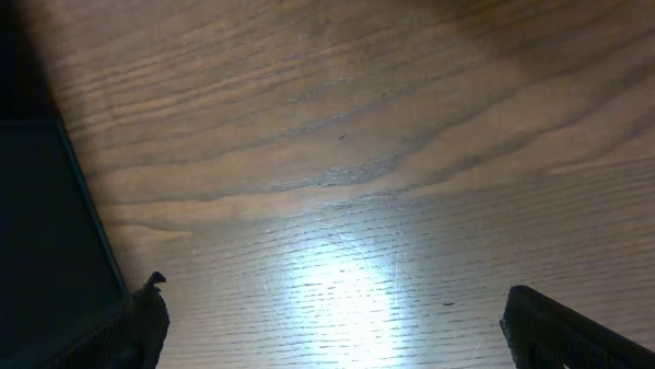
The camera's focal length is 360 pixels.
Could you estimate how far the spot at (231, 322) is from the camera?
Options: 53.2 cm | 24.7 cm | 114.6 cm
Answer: 24.7 cm
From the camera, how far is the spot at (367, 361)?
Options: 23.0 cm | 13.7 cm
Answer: 23.0 cm
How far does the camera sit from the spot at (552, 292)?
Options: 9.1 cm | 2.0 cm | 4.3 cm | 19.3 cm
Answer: 19.3 cm
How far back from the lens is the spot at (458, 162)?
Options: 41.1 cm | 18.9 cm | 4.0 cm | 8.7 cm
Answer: 18.9 cm
